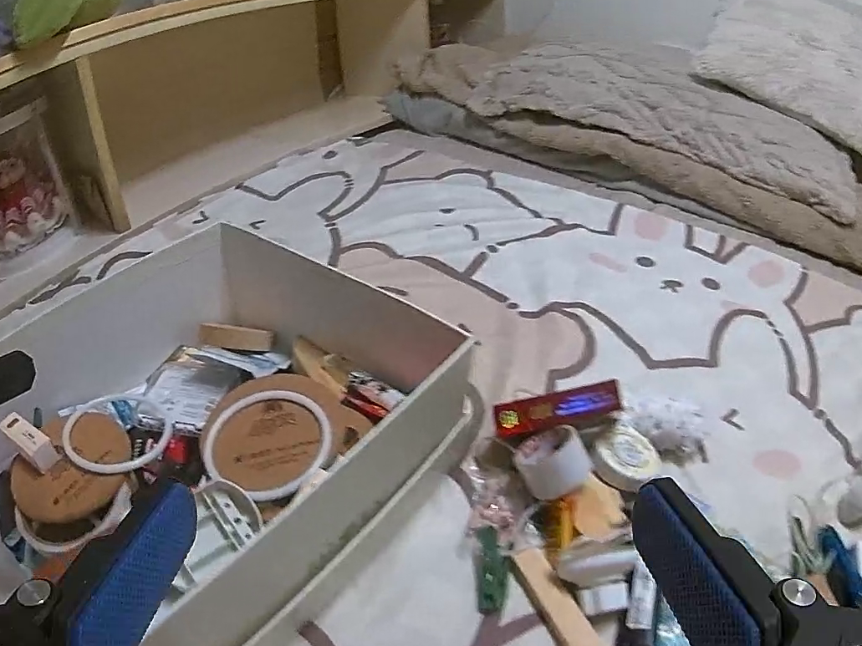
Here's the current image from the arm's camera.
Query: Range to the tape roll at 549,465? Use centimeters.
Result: about 30.0 cm
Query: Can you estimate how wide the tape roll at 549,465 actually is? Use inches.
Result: about 1.7 in
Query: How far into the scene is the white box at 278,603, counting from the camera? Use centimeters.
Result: about 23.3 cm
